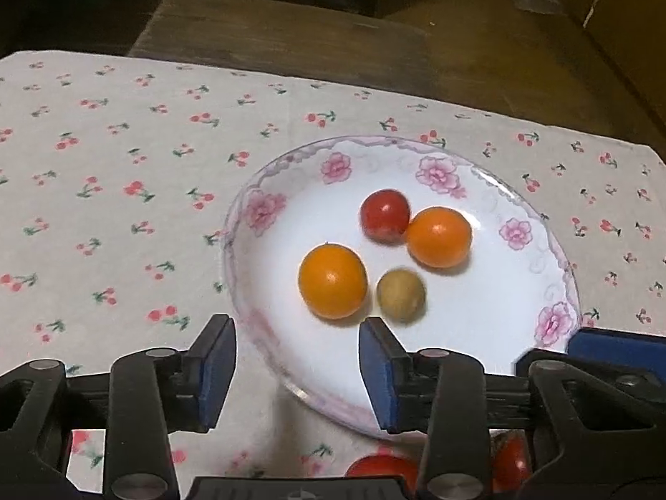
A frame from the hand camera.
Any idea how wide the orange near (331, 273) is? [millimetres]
32 millimetres
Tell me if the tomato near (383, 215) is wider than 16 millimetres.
yes
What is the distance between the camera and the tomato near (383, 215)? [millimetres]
289 millimetres
